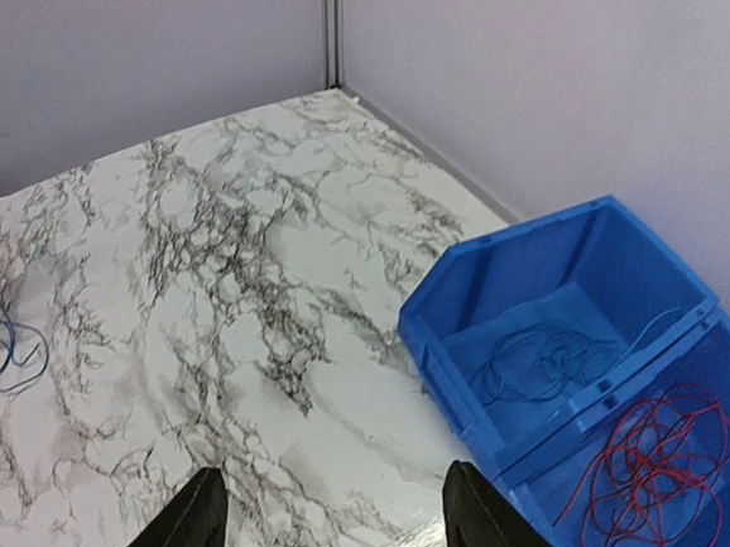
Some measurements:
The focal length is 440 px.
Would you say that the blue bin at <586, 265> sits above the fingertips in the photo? Yes
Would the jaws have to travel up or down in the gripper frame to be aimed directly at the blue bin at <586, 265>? down
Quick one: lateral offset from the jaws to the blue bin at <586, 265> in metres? right 0.266
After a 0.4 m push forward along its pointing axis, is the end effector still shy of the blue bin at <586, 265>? No
